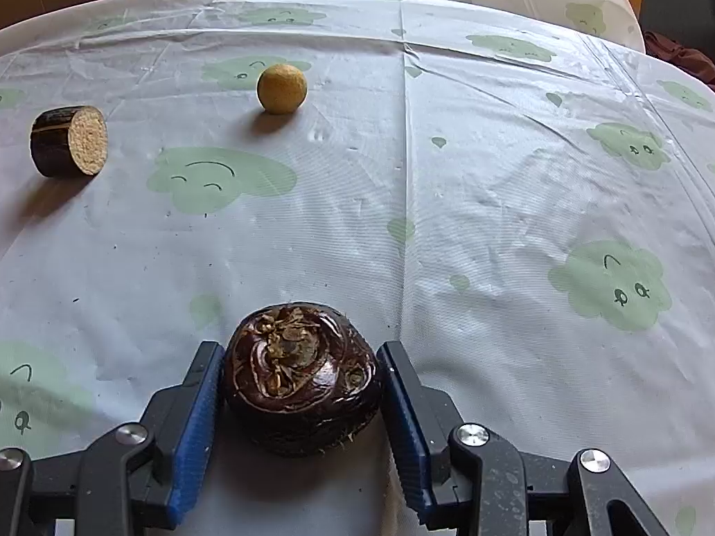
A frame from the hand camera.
For a two-finger grasp, how wide is the small yellow round fruit at (280,88)? Answer in a sentence. The estimated width of the small yellow round fruit at (280,88) is 2.6 centimetres.
Planning a pinch grasp on the dark round fruit at (303,383): how wide is it? Answer in a sentence. The dark round fruit at (303,383) measures 3.9 centimetres across.
Which is nearer in depth, the dark round fruit at (303,383) or the small yellow round fruit at (280,88)? Answer in a sentence. Of the dark round fruit at (303,383) and the small yellow round fruit at (280,88), the one in front from the camera's view is the dark round fruit.
